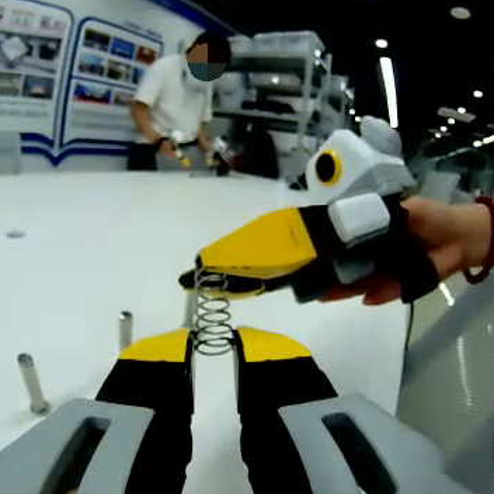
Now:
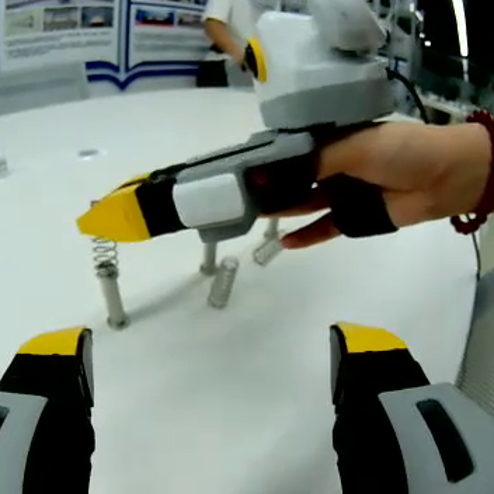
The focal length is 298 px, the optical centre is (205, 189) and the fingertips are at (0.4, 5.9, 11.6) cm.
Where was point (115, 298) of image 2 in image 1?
[36, 386]
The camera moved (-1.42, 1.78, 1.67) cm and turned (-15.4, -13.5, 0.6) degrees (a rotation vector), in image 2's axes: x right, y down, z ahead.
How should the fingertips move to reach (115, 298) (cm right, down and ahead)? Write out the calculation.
Match in image 1: (36, 386)
Lens distortion: too large to triangulate
Estimated depth ~ 18.6 cm
Right of the camera ~ -6.1 cm
Down from the camera ~ 7.4 cm
From the fingertips = (right, down, depth) - fingertips = (-6.1, 7.4, 18.6) - (0.4, 5.9, 11.6) = (-6.5, 1.5, 7.0) cm
If I closed now, would that point be between the fingertips? no
